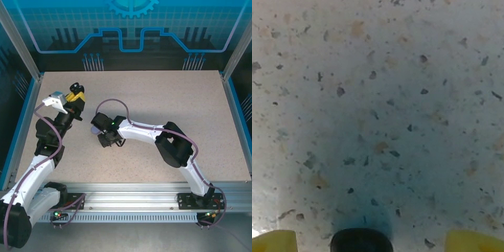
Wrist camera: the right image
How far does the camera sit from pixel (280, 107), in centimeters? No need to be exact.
11 cm
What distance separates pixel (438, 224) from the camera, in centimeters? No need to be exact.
11 cm
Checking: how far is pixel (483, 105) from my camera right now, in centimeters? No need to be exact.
11 cm
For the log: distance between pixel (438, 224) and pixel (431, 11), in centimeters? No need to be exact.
6 cm
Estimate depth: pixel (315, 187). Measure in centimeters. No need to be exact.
11 cm
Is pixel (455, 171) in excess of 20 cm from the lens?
nope
